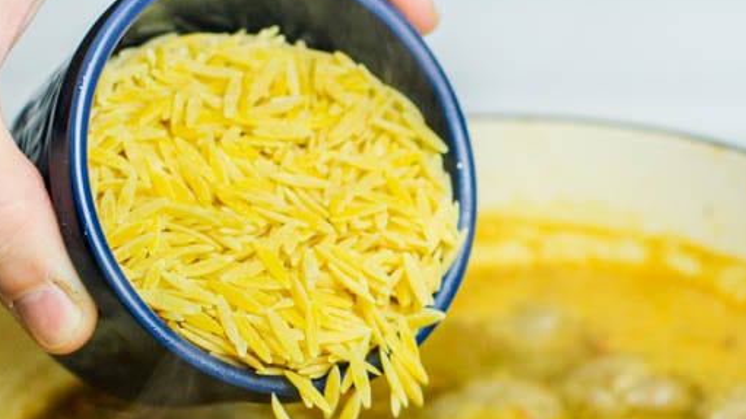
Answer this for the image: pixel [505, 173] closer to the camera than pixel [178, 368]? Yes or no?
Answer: no
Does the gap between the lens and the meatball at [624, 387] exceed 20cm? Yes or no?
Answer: yes
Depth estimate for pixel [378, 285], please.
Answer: ~47.8cm
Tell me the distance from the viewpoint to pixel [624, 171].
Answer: ~59.6cm
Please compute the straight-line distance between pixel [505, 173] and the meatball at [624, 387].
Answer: ~9.2cm
